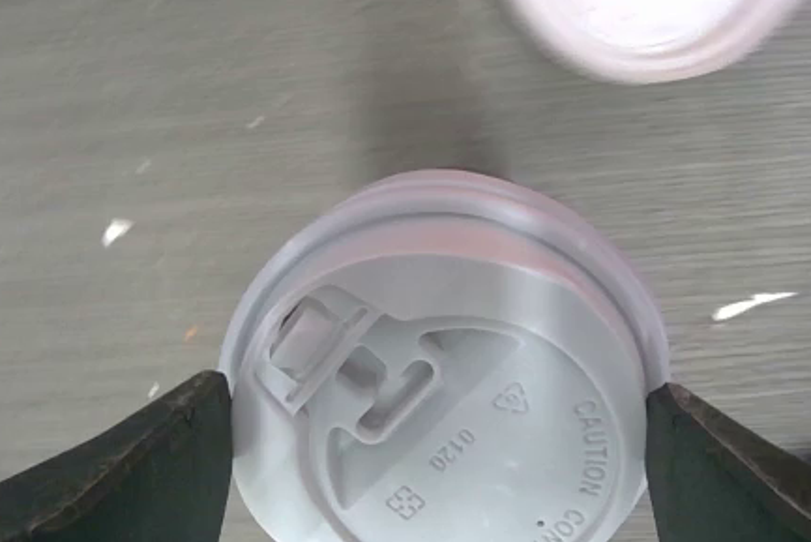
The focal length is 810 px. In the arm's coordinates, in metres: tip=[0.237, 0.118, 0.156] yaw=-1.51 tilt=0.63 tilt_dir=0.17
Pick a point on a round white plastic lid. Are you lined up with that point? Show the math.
Round white plastic lid: at (446, 355)
Spot straight below the gripper: (440, 399)
Offset right in the picture ≈ 0.002 m
Offset up in the picture ≈ 0.010 m
Picture right, in the arm's axes = (cos(yaw), sin(yaw)) = (cos(-1.51), sin(-1.51)) = (0.061, -0.998)
Picture up, in the arm's axes = (-sin(yaw), cos(yaw)) = (0.998, 0.061)
Move = offset right × picture right + offset up × picture up = 0.002 × (0.061, -0.998) + 0.010 × (0.998, 0.061) = (0.010, -0.001) m
New position = tip + move = (0.237, 0.118) + (0.010, -0.001) = (0.247, 0.117) m
Distance to move = √(0.010² + (-0.001)²) = 0.010 m
Lined up (within 0.02 m)? 0.010 < 0.02, so yes
